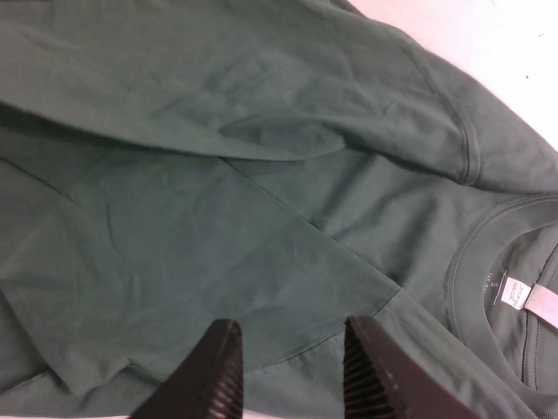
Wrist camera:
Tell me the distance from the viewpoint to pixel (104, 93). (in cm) 44.7
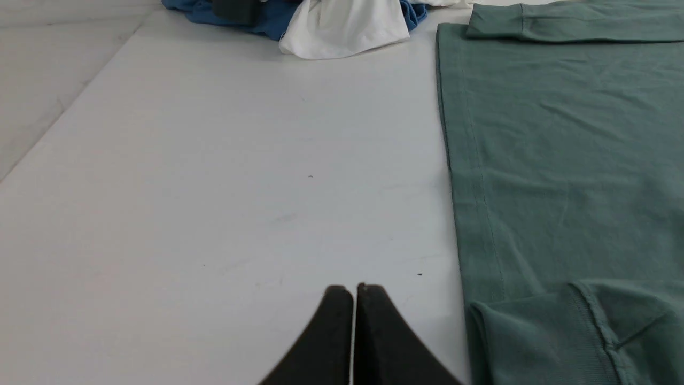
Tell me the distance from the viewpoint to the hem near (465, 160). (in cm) 36.5
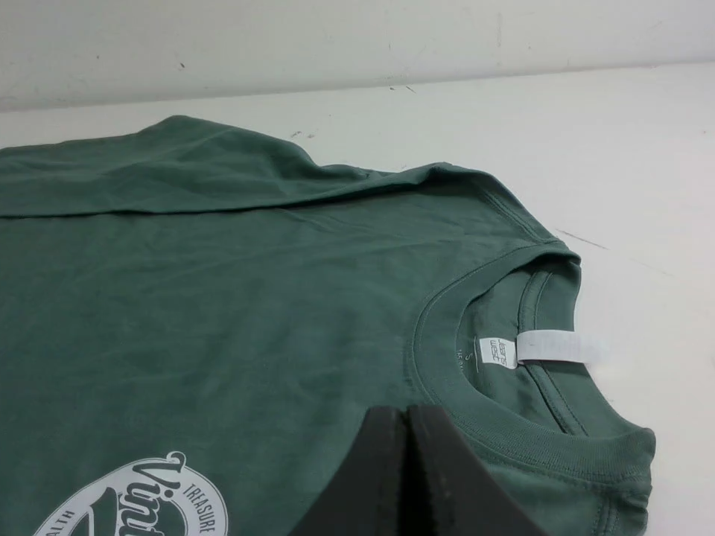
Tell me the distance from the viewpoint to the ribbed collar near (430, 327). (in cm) 37.2
